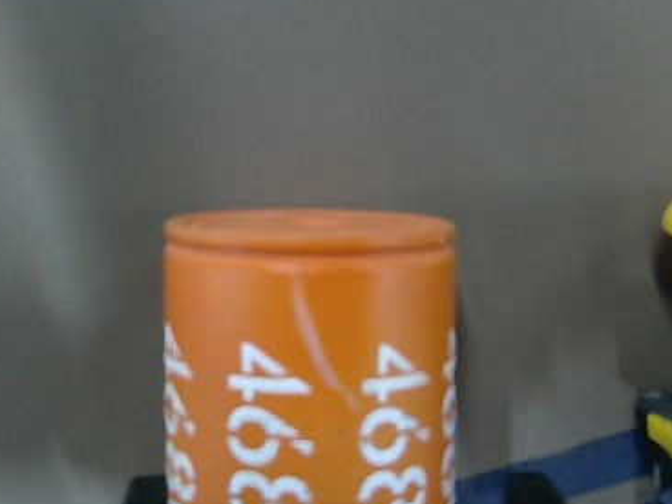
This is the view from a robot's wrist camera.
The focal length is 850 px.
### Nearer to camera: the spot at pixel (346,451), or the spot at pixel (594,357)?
the spot at pixel (346,451)

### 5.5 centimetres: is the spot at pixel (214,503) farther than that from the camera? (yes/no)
yes

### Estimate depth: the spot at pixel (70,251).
15.6 centimetres

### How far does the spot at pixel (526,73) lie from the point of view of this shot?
16.3 centimetres

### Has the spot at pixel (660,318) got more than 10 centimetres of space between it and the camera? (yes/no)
yes

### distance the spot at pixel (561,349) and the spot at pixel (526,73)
5.4 centimetres

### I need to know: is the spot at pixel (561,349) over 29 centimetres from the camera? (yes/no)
no

